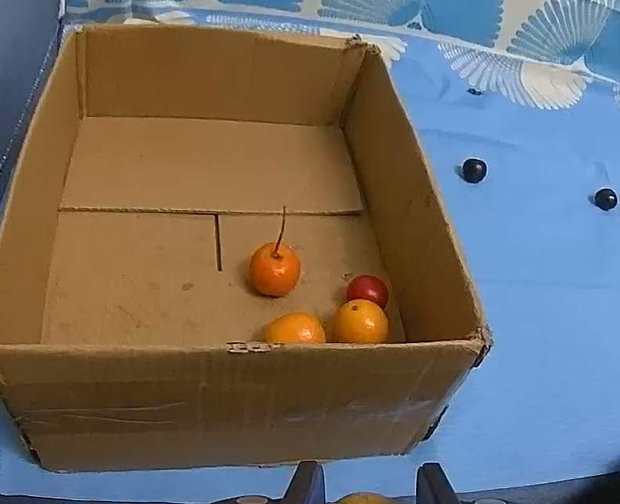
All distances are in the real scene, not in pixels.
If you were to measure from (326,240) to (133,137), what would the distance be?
211 millimetres

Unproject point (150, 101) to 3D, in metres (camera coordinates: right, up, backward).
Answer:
(-0.155, 0.148, -0.540)

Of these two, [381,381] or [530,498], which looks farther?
[530,498]

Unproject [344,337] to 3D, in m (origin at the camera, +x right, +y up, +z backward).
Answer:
(0.023, -0.057, -0.392)

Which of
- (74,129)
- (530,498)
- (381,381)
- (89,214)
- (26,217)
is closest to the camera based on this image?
(381,381)

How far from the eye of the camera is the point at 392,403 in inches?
13.41

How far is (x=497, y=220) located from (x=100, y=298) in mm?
394

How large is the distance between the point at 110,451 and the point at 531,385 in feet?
1.093

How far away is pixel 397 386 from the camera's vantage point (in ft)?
1.072

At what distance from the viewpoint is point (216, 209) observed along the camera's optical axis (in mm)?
488

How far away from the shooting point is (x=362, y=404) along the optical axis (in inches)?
13.18

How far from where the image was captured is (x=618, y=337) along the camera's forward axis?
0.504 m

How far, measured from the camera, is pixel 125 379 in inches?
11.18

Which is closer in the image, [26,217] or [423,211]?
[26,217]

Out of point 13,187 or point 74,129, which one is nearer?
point 13,187

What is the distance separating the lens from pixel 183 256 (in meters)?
0.452

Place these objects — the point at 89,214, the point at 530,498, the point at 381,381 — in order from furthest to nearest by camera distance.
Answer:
the point at 89,214 > the point at 530,498 > the point at 381,381

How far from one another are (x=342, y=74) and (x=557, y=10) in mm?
477

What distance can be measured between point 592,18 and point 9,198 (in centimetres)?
86.2

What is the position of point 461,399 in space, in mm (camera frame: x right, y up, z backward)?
(118, -114, -433)

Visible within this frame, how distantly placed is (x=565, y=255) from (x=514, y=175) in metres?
0.122

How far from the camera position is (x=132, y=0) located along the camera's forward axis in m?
0.697

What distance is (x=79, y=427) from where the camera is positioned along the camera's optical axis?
12.16 inches
